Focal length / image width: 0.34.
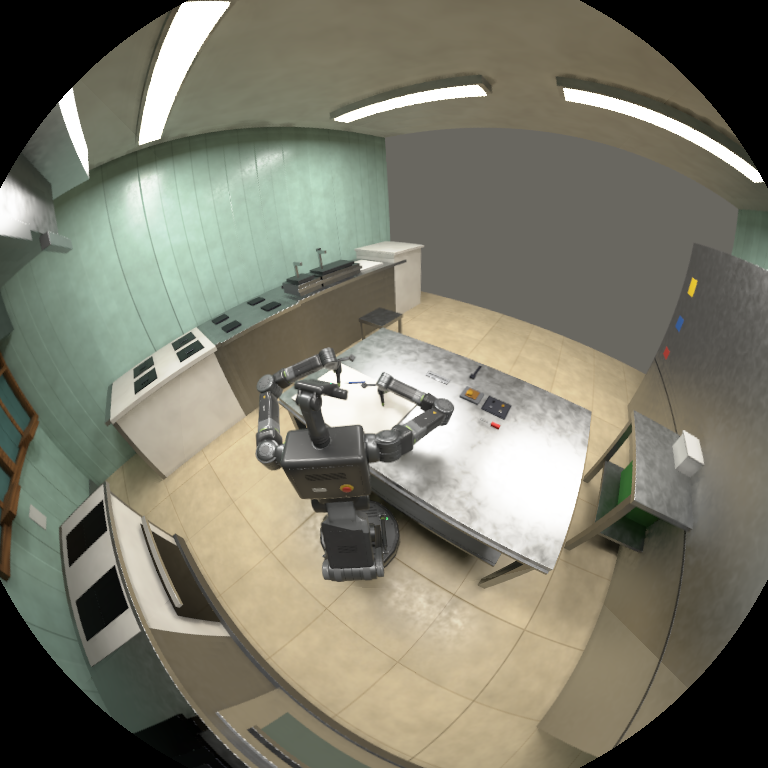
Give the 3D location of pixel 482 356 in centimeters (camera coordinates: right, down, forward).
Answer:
(131.5, -36.7, 328.6)

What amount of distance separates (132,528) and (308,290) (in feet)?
9.34

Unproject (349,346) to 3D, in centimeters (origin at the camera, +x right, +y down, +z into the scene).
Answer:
(-48.7, -52.9, 361.5)

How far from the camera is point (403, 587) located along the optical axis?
4.438 ft

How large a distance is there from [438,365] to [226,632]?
237.4cm

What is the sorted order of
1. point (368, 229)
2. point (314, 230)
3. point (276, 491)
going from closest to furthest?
1. point (276, 491)
2. point (314, 230)
3. point (368, 229)

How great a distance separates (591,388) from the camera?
8.768 feet

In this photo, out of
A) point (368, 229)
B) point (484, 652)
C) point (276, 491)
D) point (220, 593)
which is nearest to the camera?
point (484, 652)

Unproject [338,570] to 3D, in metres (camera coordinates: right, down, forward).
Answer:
(-0.209, 0.857, 0.968)

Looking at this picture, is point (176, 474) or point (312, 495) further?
point (176, 474)

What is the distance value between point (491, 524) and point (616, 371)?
3864 millimetres

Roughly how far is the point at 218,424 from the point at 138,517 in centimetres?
139.1

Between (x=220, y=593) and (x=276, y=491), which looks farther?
(x=276, y=491)

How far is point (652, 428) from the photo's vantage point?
110.8 centimetres

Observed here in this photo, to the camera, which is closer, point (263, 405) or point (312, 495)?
point (312, 495)

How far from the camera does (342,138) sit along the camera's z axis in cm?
262.8

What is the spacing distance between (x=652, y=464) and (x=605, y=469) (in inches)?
23.58

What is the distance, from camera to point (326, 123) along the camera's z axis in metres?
2.14

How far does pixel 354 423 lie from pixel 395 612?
129.3cm

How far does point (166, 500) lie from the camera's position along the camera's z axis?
1.76 metres

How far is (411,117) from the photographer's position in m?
2.11

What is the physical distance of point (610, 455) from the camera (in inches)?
57.99

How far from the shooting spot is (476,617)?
112.4cm
